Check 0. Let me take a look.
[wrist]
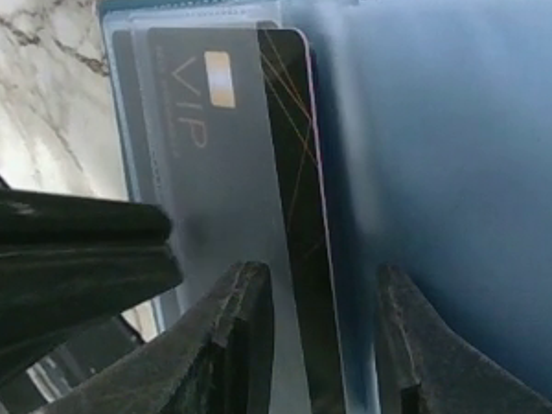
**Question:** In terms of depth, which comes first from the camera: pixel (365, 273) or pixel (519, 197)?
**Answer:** It looks like pixel (519, 197) is nearer.

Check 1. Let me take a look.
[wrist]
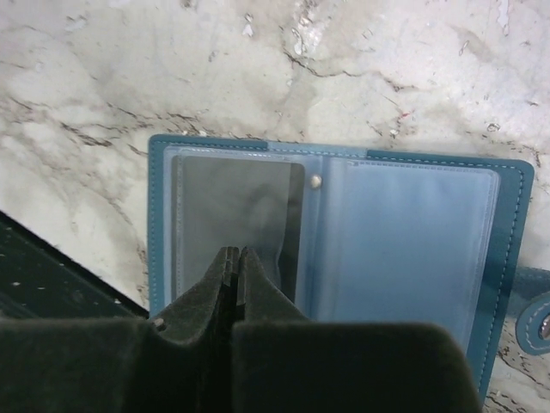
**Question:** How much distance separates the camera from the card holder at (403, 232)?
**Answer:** Close to 6.1 in.

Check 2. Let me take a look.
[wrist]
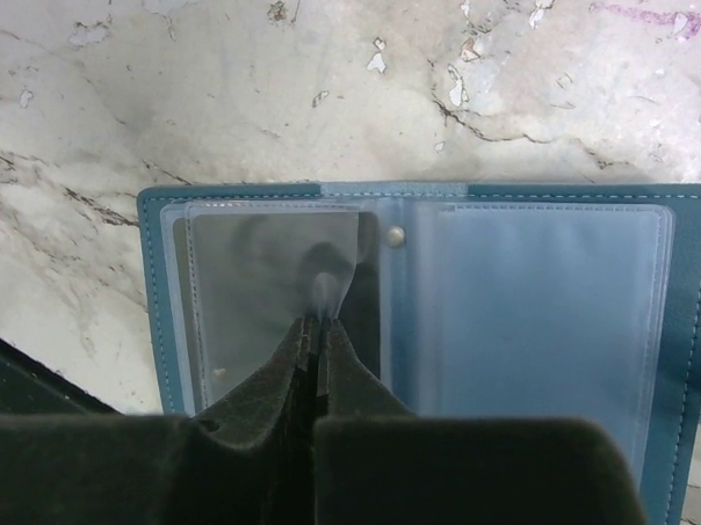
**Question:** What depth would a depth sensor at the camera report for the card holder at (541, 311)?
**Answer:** It's roughly 5.7 in from the lens.

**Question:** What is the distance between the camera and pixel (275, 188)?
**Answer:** Looks like 5.9 in.

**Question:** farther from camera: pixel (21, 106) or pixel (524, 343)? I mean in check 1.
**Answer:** I'd go with pixel (21, 106).

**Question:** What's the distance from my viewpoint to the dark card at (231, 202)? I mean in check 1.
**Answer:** I'd estimate 6.7 in.

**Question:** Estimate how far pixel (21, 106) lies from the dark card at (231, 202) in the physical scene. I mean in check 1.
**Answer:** Around 4.9 in.

